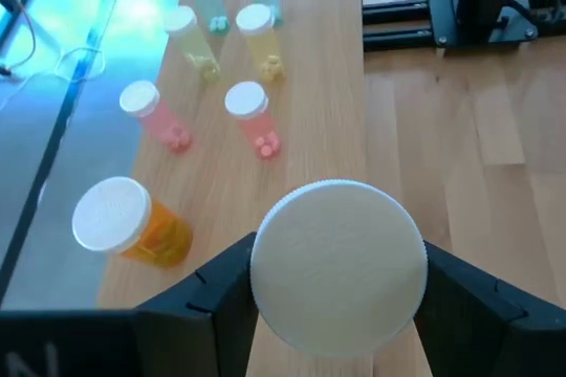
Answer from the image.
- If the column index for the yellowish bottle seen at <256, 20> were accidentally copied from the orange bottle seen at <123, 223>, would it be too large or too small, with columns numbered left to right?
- Too small.
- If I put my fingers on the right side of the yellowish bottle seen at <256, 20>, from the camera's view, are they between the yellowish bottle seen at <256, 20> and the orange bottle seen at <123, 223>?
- No.
